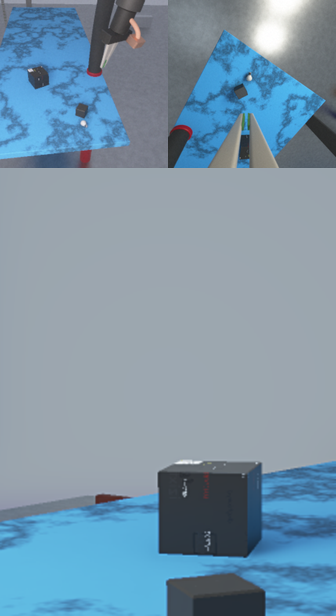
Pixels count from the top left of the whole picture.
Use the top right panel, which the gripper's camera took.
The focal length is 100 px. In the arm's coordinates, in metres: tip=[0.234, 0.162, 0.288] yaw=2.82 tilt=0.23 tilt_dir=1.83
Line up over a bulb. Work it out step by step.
Bulb: at (249, 76)
Spot straight below the gripper: (239, 71)
Offset right in the image ≈ 0.039 m
Offset up in the image ≈ -0.023 m
Image right, in the arm's axes = (cos(yaw), sin(yaw)) = (cos(2.82), sin(2.82)) = (-0.949, 0.316)
Image up, in the arm's axes = (-sin(yaw), cos(yaw)) = (-0.316, -0.949)
Move = offset right × image right + offset up × image up = 0.039 × (-0.949, 0.316) + (-0.023) × (-0.316, -0.949) = (-0.030, 0.034) m
Goal = tip + move = (0.234, 0.162) + (-0.030, 0.034) = (0.204, 0.196) m
Distance to move = √((-0.030)² + 0.034²) = 0.045 m
Lined up before moving (within 0.02 m)? 0.045 ≥ 0.02, so no
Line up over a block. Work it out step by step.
Block: at (240, 91)
Spot straight below the gripper: (239, 71)
Offset right in the image ≈ -0.001 m
Offset up in the image ≈ -0.073 m
Image right, in the arm's axes = (cos(yaw), sin(yaw)) = (cos(2.82), sin(2.82)) = (-0.949, 0.316)
Image up, in the arm's axes = (-sin(yaw), cos(yaw)) = (-0.316, -0.949)
Move = offset right × image right + offset up × image up = -0.001 × (-0.949, 0.316) + (-0.073) × (-0.316, -0.949) = (0.024, 0.069) m
Goal = tip + move = (0.234, 0.162) + (0.024, 0.069) = (0.258, 0.231) m
Distance to move = √(0.024² + 0.069²) = 0.073 m
Lined up before moving (within 0.02 m)? 0.073 ≥ 0.02, so no
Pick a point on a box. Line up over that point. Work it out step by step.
Box: at (244, 147)
Spot straight below the gripper: (239, 71)
Offset right in the image ≈ -0.006 m, after correcting for the viewing angle (in raw pixels, the point is right of the landing spot)
Offset up in the image ≈ -0.353 m
Image right, in the arm's axes = (cos(yaw), sin(yaw)) = (cos(2.82), sin(2.82)) = (-0.949, 0.316)
Image up, in the arm's axes = (-sin(yaw), cos(yaw)) = (-0.316, -0.949)
Move = offset right × image right + offset up × image up = -0.006 × (-0.949, 0.316) + (-0.353) × (-0.316, -0.949) = (0.117, 0.333) m
Goal = tip + move = (0.234, 0.162) + (0.117, 0.333) = (0.351, 0.495) m
Distance to move = √(0.117² + 0.333²) = 0.353 m
Lined up before moving (within 0.02 m)? 0.353 ≥ 0.02, so no
